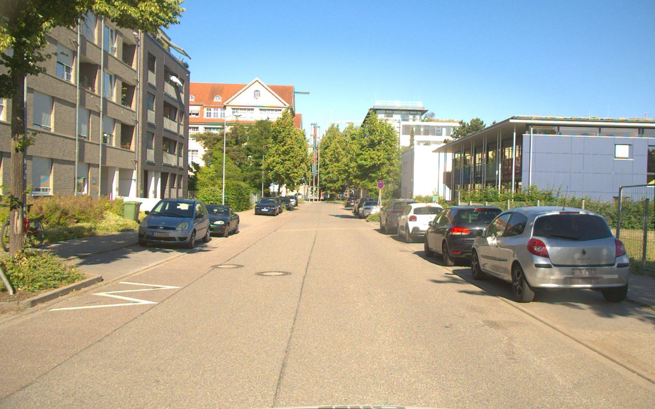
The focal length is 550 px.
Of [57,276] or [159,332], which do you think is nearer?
[159,332]

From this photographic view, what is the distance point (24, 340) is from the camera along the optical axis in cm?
610

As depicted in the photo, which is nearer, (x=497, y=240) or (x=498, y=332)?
(x=498, y=332)

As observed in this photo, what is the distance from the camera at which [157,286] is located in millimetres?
9961

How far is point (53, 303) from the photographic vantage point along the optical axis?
27.2 ft

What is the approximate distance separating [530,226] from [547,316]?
60.7 inches

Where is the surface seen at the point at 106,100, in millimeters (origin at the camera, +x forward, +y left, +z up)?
(35510, 14570, 6170)

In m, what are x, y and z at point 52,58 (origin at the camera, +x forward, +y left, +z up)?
(9.16, 4.66, 2.26)

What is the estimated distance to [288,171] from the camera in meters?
55.2

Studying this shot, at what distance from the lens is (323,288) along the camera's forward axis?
9828 mm

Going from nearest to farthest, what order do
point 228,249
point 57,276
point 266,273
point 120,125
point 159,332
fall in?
point 159,332
point 57,276
point 266,273
point 228,249
point 120,125

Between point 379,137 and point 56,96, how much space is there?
70.4 feet

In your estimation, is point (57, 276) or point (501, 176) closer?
point (57, 276)

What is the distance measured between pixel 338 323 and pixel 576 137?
36529mm

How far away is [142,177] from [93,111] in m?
8.77

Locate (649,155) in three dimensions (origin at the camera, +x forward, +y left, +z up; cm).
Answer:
(3904, -2241, 311)

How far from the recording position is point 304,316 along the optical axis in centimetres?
755

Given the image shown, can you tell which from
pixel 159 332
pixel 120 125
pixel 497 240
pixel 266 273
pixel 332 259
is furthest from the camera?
pixel 120 125

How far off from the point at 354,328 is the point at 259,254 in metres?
9.29

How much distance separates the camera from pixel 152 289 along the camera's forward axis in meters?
9.57

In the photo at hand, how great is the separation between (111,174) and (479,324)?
115 feet

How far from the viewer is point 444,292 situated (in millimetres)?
9725

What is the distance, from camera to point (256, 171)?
68936mm
